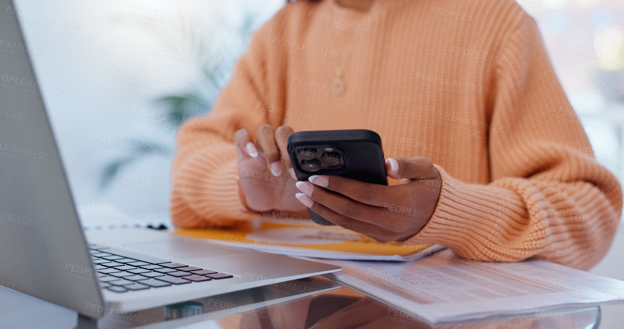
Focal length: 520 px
| the sweater cuff near (461, 217) vs the laptop keyboard near (144, 271) farther | The sweater cuff. |
| farther target (the spot at (438, 205), the spot at (514, 23)) | The spot at (514, 23). |
| the triple camera module near (320, 158) range from camera | 17.4 inches. |
| camera-to-smartphone near (337, 157) distance | 17.2 inches. |
| range to the spot at (427, 191) | 19.3 inches. |
| the spot at (415, 165) camera range | 18.3 inches. |
